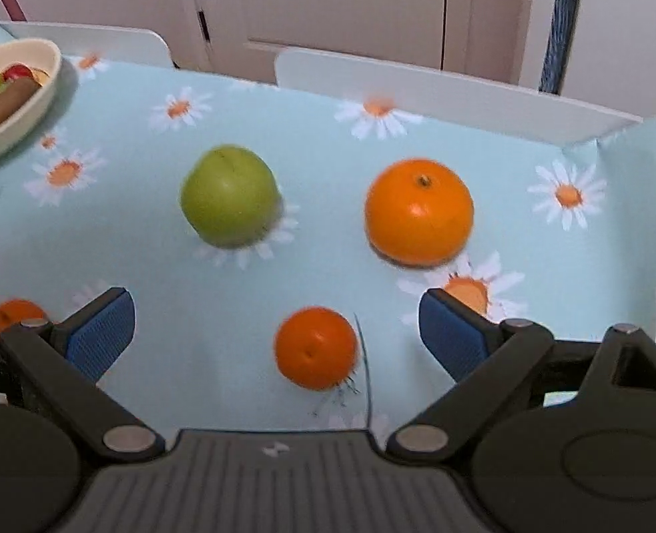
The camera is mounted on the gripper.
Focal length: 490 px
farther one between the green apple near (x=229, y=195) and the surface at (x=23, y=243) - the surface at (x=23, y=243)
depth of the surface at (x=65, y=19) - 98.4 centimetres
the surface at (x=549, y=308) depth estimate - 24.4 centimetres
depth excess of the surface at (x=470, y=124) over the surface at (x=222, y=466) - 26.5 centimetres
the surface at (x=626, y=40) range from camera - 29.1 centimetres
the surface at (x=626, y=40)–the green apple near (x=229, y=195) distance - 30.4 centimetres
